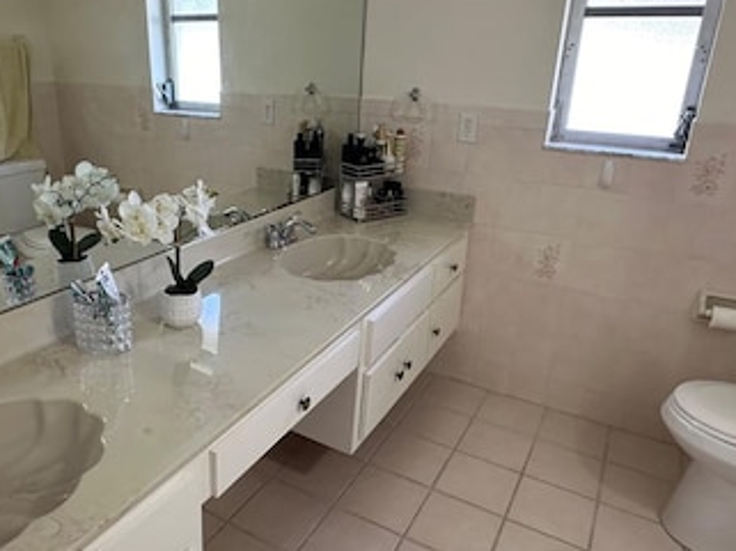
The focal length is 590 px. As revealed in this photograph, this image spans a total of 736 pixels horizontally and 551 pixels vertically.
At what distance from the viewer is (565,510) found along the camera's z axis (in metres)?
2.01

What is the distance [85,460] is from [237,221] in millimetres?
1014

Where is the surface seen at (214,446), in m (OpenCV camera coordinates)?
(-0.28, 0.31, 1.04)

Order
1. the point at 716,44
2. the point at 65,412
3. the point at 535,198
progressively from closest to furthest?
the point at 65,412 < the point at 716,44 < the point at 535,198

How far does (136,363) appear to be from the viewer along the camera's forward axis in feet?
3.98

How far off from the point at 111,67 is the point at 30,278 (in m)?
0.52

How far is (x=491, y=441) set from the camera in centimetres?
231

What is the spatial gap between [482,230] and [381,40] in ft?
2.76

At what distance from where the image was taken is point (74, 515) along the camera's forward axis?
0.81m

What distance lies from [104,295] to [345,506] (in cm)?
112

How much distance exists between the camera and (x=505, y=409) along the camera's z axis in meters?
2.51

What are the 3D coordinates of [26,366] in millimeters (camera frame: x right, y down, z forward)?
(-717, 188, 1159)

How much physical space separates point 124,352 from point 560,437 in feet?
5.71

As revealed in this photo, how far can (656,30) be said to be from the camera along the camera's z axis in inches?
78.8

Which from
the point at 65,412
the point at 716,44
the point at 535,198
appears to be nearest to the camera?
the point at 65,412

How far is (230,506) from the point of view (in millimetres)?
1879

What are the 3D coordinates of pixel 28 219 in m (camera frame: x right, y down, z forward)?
(-0.73, -0.12, 1.19)

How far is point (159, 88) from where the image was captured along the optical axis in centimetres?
146

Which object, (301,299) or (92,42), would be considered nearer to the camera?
(92,42)

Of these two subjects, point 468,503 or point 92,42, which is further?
point 468,503

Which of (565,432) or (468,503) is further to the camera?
(565,432)

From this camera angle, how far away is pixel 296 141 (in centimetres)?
216

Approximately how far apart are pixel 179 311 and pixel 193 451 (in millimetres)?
472
